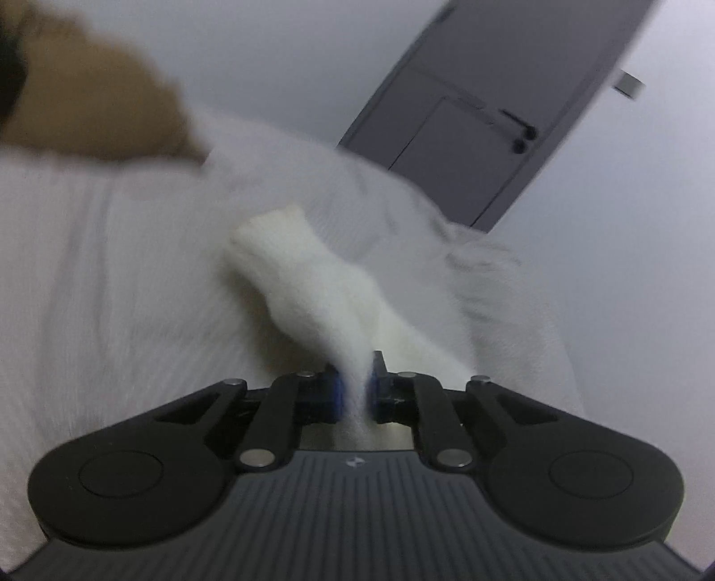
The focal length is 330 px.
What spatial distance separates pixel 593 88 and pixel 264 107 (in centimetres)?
135.5

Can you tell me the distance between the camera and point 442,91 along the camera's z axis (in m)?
1.236

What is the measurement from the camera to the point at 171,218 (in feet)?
0.673

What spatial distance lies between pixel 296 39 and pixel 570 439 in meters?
1.509

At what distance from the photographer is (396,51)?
4.426 feet

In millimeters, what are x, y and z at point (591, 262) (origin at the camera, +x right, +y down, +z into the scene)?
(691, -61, 804)

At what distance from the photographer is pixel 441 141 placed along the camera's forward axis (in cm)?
124.7

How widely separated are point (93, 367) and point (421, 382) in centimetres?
13.6

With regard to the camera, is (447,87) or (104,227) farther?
(447,87)

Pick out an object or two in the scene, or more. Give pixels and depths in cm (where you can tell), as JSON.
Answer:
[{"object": "cream sleeve", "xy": [309, 286]}, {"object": "light grey cover", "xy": [111, 291], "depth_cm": 13.9}]

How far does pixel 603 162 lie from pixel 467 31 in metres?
0.867

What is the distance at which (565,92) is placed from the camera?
84.3 cm

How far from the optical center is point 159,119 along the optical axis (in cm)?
22.8

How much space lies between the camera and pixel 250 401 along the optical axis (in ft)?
0.295

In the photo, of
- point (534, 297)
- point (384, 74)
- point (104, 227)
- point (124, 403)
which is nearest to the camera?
point (124, 403)

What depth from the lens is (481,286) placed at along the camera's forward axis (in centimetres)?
40.5

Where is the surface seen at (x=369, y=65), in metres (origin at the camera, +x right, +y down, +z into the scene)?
(0.057, -1.052, 1.362)

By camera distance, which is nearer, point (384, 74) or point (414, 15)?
point (414, 15)
